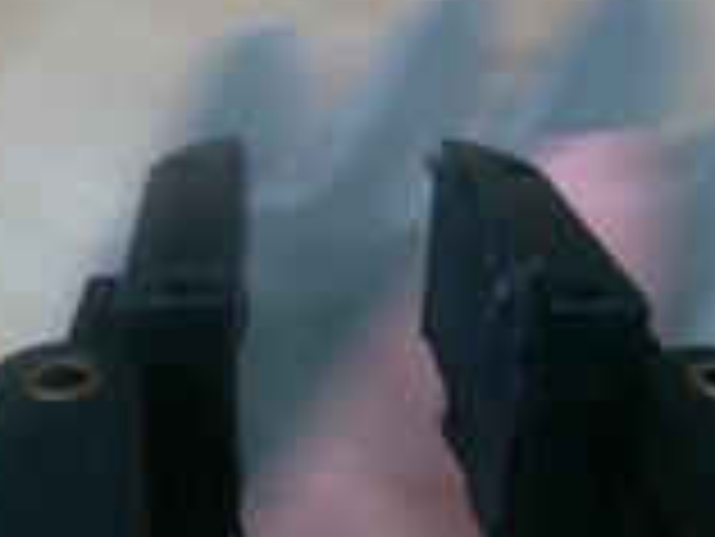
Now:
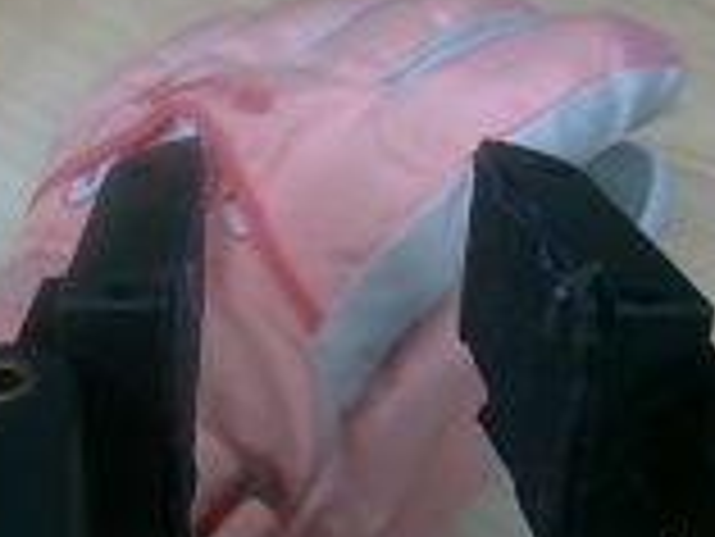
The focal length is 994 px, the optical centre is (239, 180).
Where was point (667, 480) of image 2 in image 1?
on the gripper
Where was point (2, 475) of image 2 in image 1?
on the gripper
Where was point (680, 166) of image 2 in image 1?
out of view
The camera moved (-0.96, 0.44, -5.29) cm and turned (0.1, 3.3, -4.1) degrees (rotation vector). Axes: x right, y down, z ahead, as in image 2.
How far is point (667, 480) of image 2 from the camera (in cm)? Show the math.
Same point in image 1: it moves with the camera, so can't triangulate
Estimated depth ~ 7.5 cm
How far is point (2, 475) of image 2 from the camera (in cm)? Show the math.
Same point in image 1: it moves with the camera, so can't triangulate
Estimated depth ~ 5.9 cm
